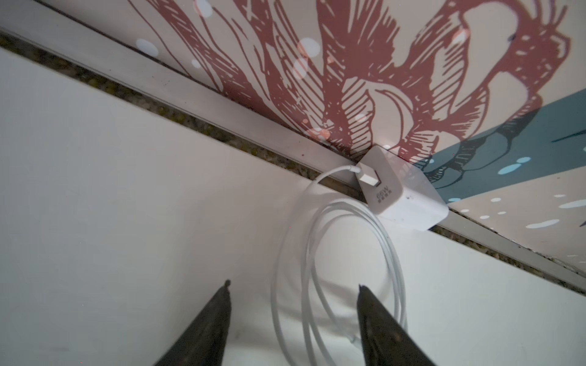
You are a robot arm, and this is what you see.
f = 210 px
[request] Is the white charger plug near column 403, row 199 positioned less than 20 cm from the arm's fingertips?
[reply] Yep.
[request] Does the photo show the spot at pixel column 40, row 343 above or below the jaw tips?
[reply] Below.
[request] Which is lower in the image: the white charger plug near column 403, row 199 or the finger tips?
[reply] The finger tips.
